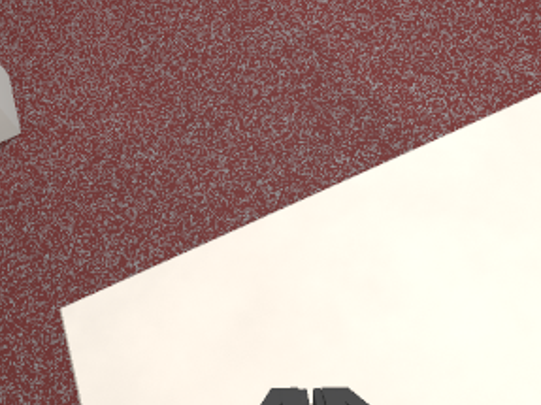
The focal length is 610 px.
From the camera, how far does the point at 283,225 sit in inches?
15.96

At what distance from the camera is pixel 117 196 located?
151.0 cm

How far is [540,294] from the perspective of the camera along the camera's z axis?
1.162 ft

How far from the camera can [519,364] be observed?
33.6 cm
